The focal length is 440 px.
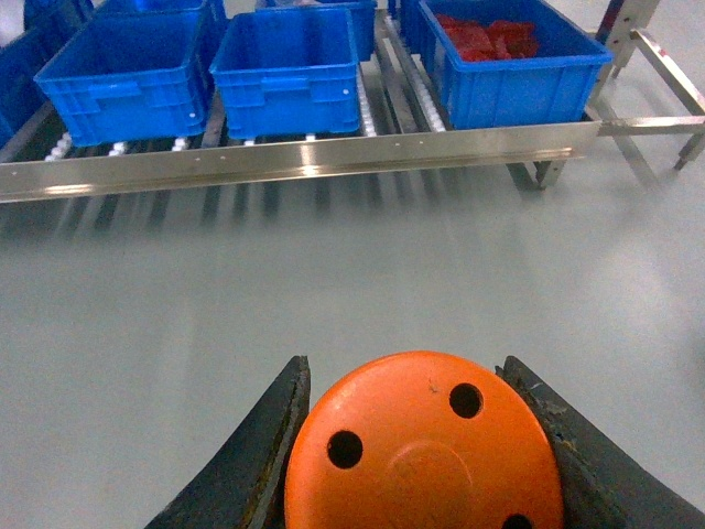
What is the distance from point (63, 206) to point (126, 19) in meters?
0.626

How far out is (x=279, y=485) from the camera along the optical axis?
81 mm

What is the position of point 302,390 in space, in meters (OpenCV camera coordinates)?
(-0.015, 0.030, 0.114)

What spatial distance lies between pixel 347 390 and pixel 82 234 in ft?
5.128

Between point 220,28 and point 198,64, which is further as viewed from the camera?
point 220,28

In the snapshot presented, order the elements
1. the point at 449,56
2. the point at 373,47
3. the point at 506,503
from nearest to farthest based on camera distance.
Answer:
the point at 506,503, the point at 449,56, the point at 373,47

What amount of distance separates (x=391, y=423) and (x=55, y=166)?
3.917 ft

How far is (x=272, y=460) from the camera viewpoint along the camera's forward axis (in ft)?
0.217

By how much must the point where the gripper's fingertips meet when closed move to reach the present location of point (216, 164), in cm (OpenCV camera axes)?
(-34.6, -28.1, 94.1)

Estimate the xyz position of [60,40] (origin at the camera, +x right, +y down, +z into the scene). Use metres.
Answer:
(-0.925, -0.724, 1.360)

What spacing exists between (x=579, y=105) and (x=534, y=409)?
1.242 m

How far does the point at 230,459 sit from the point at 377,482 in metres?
0.023

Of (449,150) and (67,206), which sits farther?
(67,206)

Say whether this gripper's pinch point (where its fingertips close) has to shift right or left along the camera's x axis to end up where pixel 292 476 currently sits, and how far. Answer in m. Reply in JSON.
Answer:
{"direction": "left", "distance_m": 0.021}

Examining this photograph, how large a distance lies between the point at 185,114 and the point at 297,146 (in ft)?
0.933

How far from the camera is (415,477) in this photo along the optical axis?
0.227ft

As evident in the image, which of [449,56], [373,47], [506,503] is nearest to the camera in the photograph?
[506,503]

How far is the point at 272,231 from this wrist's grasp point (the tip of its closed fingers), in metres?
1.297

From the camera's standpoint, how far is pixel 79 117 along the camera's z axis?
1.020 meters

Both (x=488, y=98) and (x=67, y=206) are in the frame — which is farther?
(x=67, y=206)

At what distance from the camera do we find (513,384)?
0.092 metres

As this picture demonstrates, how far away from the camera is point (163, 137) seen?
3.561 feet

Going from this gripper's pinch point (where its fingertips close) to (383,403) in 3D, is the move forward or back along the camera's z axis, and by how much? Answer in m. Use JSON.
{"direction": "back", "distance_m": 0.027}

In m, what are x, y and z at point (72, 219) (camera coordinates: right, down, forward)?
(-0.921, -0.173, 1.409)

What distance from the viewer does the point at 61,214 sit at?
1.427 m

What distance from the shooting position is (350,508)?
0.221 feet

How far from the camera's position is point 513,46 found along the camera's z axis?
1287 mm
